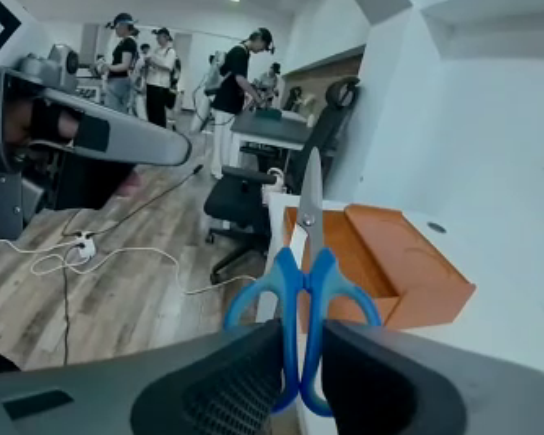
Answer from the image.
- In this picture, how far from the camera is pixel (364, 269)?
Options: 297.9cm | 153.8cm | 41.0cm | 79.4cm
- 41.0cm
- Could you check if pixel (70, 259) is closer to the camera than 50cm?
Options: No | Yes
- No
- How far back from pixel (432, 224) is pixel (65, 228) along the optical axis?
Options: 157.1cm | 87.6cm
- 87.6cm
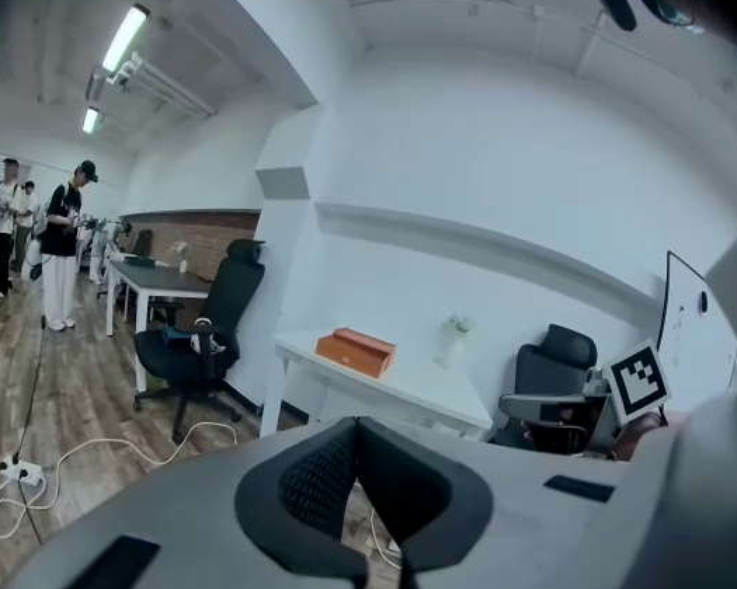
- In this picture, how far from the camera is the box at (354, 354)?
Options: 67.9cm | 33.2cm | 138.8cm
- 67.9cm
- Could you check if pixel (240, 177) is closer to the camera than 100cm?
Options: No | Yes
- No
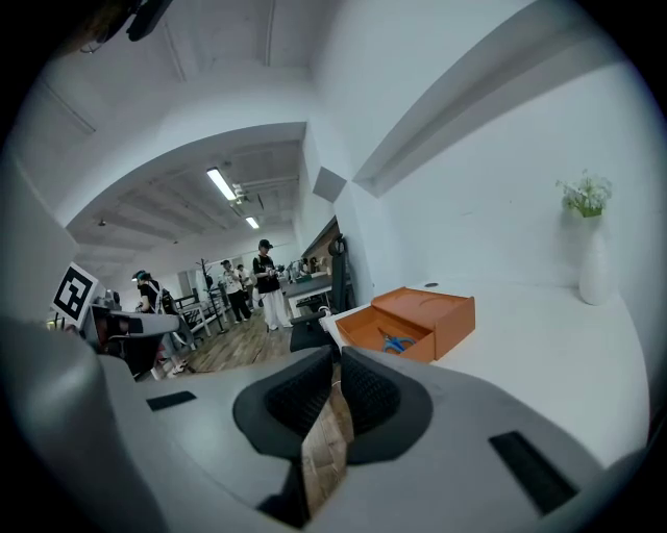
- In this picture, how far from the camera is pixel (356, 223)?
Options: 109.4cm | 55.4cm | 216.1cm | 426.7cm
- 109.4cm
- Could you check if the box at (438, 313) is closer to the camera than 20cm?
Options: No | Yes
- No
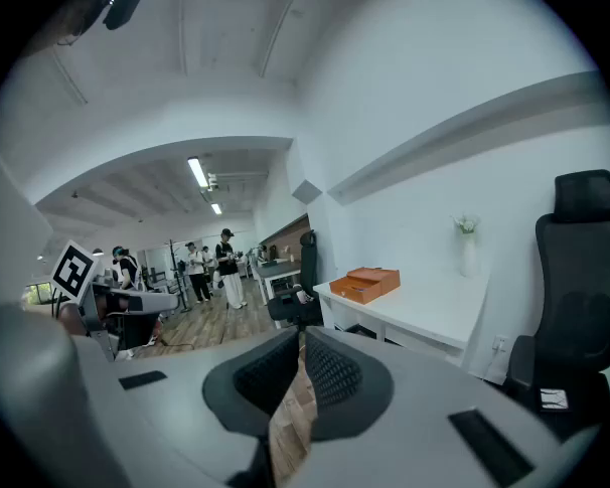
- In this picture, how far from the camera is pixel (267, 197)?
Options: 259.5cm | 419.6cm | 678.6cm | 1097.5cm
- 419.6cm
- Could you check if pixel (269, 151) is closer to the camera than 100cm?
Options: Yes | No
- No
